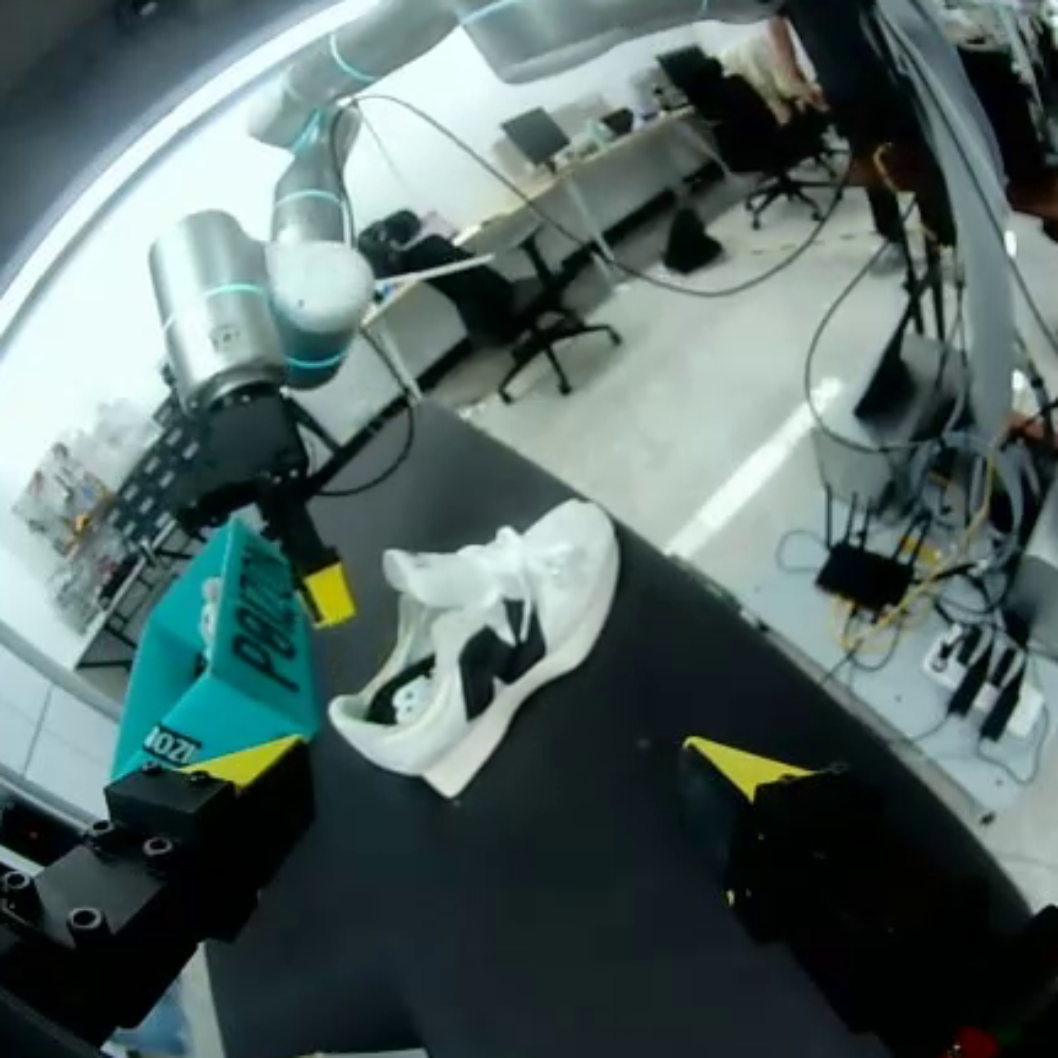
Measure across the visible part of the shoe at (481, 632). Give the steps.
Real size ≈ 15.1 cm
Edge pixels: (397, 553), (538, 685)
Apparent size = √((538 − 397)² + (685 − 553)²) = 193 px
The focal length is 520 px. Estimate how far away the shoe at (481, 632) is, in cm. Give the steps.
Distance from the camera = focal length × real size ÷ apparent size = 520 × 15.1 ÷ 193 = 40.7 cm
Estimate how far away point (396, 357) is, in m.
2.79
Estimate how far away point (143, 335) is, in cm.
244.2
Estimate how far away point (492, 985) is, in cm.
27.1
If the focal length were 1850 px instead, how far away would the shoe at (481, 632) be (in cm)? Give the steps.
Distance from the camera = focal length × real size ÷ apparent size = 1850 × 15.1 ÷ 193 = 144.7 cm
